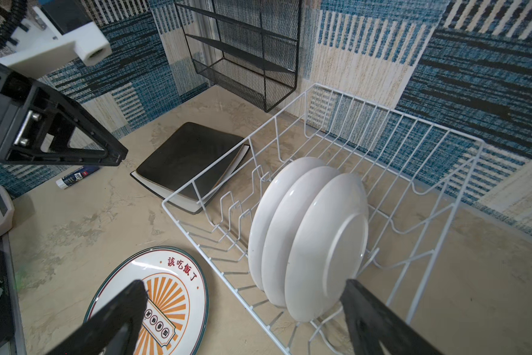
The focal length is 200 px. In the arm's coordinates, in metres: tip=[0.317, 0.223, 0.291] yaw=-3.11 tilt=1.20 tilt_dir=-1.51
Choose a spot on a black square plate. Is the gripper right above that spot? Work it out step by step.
Black square plate: pixel (190, 156)
Where the gripper would land: (257, 348)
Error right in the picture ≈ -0.146 m
Error up in the picture ≈ 0.342 m
Picture right, in the arm's axes = (cos(yaw), sin(yaw)) = (cos(-3.11), sin(-3.11)) = (-1.000, -0.032)
Picture up, in the arm's axes = (-sin(yaw), cos(yaw)) = (0.032, -1.000)
Move = error right × picture right + error up × picture up = -0.146 × (-1.000, -0.032) + 0.342 × (0.032, -1.000) = (0.157, -0.337) m
New position = tip + move = (0.317, 0.223) + (0.157, -0.337) = (0.474, -0.114) m
Length of the move = √(0.157² + (-0.337)²) = 0.372 m
Lined up (within 0.02 m)? 0.372 ≥ 0.02, so no
